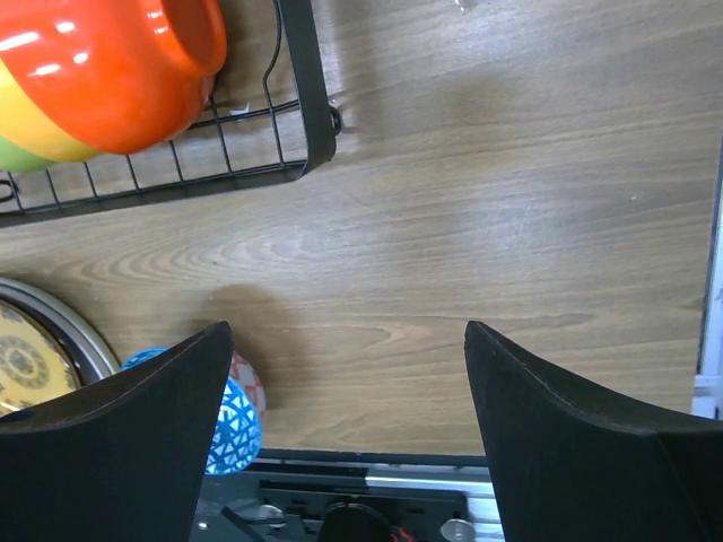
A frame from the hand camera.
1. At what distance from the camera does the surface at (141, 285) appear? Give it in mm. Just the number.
361
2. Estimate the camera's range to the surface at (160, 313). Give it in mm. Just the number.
368
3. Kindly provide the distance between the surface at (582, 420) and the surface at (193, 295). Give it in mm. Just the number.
331
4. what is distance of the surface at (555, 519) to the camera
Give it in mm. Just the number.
79
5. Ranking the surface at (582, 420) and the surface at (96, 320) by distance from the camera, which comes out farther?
surface at (96, 320)
